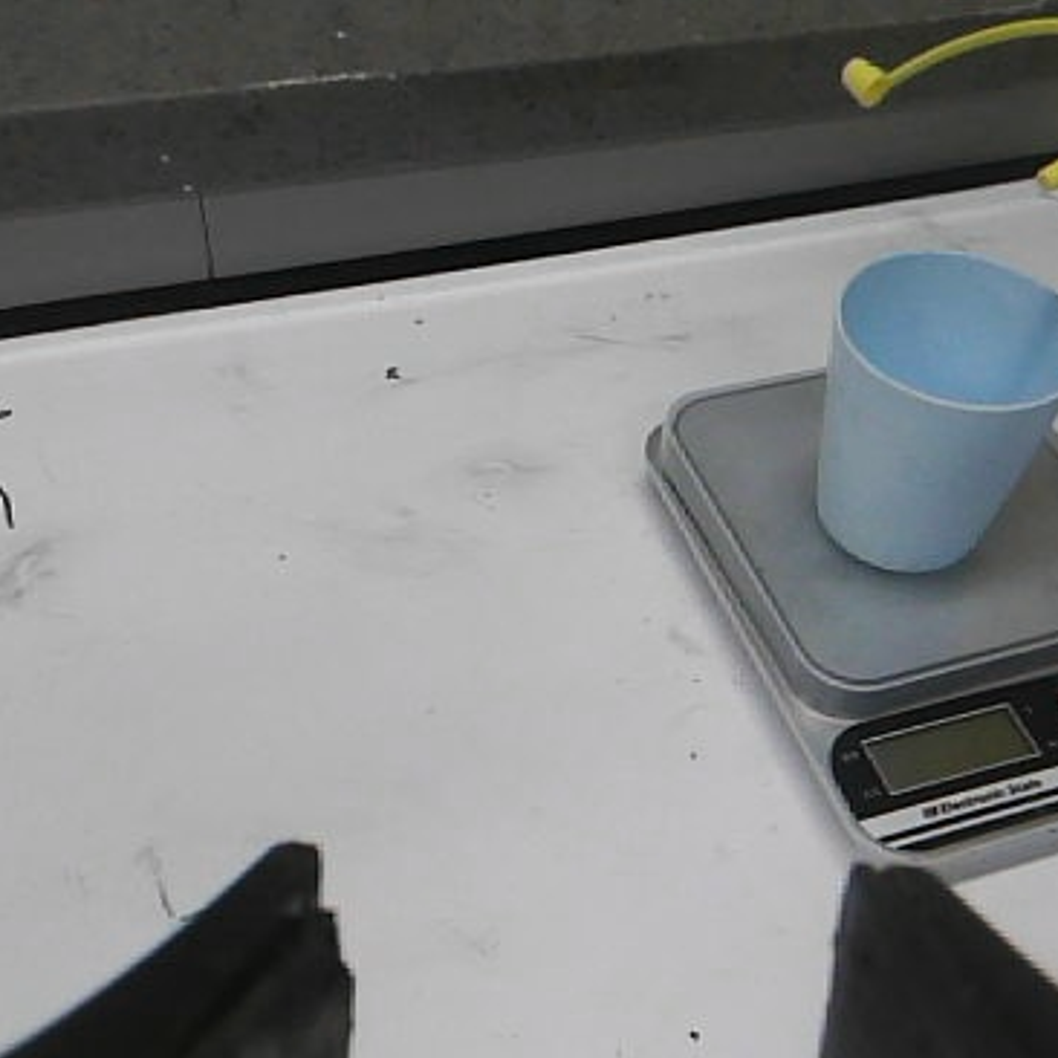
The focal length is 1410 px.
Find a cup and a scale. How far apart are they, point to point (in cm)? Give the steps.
Cup: pixel (958, 357), depth ≈ 45.8 cm
Scale: pixel (1004, 706), depth ≈ 45.7 cm
Gap in the image plane ≈ 11.4 cm
Depth gap = 45.8 − 45.7 = 0.1 cm
Distance = √(gap in the image plane² + depth gap²) = √(11.4² + 0.1²) = 11.4 cm
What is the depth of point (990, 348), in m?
0.45
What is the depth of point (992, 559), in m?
0.48
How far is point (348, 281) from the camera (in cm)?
61.2
